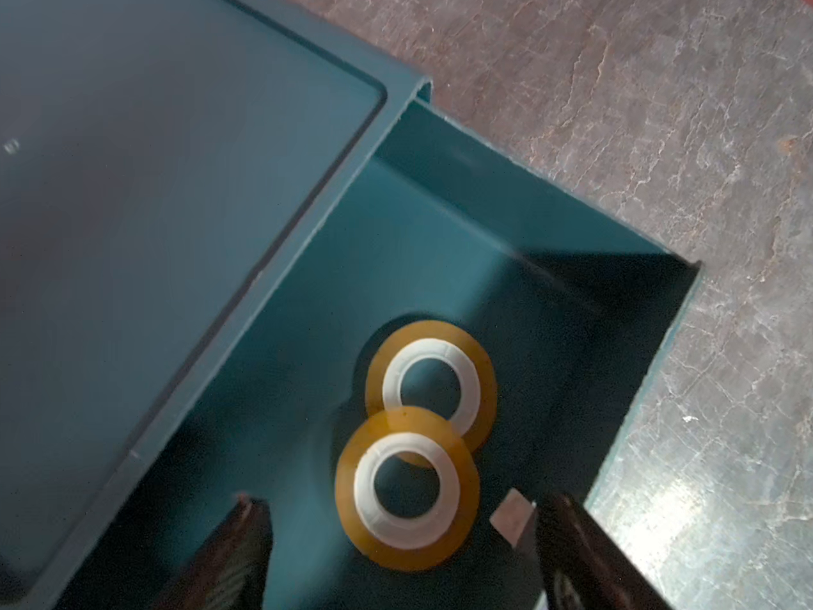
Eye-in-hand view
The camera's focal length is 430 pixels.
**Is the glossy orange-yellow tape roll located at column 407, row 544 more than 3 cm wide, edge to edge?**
Yes

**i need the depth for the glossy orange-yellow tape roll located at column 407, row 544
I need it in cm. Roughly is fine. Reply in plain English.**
16 cm, roughly.

